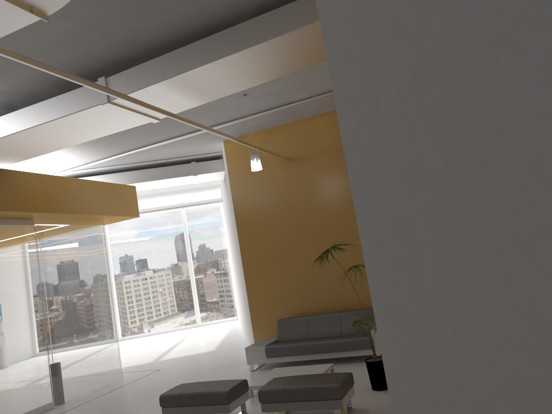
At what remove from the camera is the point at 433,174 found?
1.17m

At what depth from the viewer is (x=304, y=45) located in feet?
17.0

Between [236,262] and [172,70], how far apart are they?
7.24 metres

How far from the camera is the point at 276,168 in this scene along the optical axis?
31.4 feet

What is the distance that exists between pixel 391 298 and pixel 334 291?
7.57 meters

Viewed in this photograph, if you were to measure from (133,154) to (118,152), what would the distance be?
15.5 inches

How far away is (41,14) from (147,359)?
9.61m

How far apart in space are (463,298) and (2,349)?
27.0ft

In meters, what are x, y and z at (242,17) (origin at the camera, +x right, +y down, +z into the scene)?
(-0.37, -2.07, 5.23)

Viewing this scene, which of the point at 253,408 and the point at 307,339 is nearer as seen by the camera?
the point at 253,408

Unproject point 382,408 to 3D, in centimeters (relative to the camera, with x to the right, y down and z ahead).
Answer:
(120, 228, 540)

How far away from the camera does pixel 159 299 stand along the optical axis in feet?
56.5

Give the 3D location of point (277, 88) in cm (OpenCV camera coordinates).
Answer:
(2, -187, 751)

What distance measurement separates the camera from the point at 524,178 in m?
0.84

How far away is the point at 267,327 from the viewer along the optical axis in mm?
9491

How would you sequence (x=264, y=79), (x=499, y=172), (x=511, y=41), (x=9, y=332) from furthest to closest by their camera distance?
1. (x=9, y=332)
2. (x=264, y=79)
3. (x=499, y=172)
4. (x=511, y=41)

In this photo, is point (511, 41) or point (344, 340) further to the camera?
point (344, 340)

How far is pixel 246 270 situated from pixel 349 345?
2826 mm

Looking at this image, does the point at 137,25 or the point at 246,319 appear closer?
the point at 137,25

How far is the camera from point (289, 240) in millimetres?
9388

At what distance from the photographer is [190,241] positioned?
57.9ft

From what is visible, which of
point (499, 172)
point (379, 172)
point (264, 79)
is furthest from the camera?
point (264, 79)

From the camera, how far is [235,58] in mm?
5177
